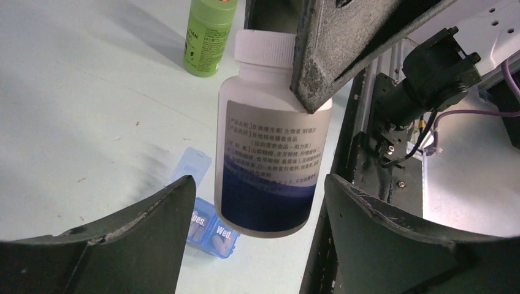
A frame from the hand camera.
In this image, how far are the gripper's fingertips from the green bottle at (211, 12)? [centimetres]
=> roughly 21.4 cm
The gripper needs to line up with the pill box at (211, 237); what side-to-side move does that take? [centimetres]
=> left: 4.5 cm
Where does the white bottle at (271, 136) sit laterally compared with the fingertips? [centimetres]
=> right: 0.5 cm
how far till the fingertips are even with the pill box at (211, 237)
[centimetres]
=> roughly 1.2 cm
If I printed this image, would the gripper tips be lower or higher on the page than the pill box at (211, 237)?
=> higher
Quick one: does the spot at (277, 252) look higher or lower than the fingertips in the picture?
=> lower
